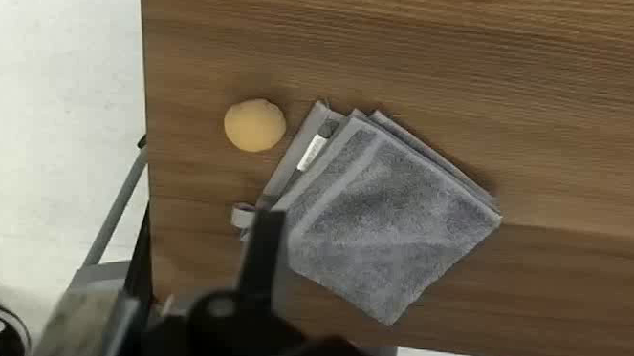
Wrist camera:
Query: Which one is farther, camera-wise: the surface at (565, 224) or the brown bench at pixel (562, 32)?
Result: The surface at (565, 224)
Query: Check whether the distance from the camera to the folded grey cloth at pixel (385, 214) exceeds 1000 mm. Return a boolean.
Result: False
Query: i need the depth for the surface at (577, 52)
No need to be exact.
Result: Approximately 549 mm
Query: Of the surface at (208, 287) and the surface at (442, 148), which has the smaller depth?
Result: The surface at (442, 148)
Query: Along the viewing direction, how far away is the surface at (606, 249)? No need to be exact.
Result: Approximately 630 mm
